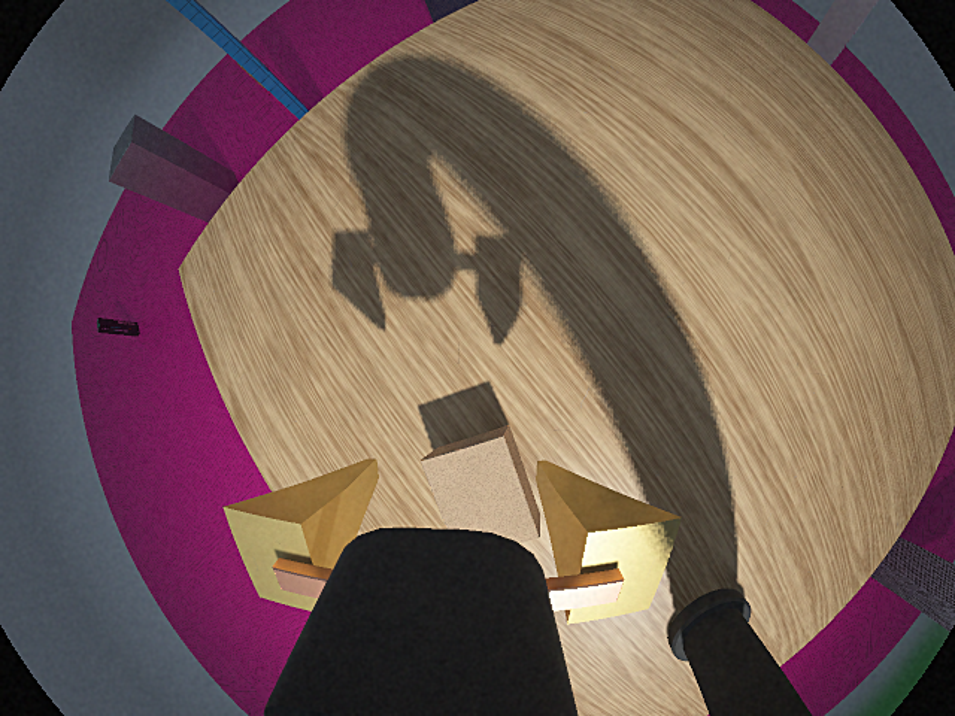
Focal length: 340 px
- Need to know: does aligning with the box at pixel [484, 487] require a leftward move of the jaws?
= No
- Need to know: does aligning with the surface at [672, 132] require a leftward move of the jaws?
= No
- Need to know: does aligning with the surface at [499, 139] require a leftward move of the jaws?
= No
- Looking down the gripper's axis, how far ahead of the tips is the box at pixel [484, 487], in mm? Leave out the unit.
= 49
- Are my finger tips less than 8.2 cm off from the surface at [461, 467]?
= Yes
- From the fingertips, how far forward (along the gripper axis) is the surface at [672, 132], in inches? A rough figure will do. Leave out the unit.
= 4
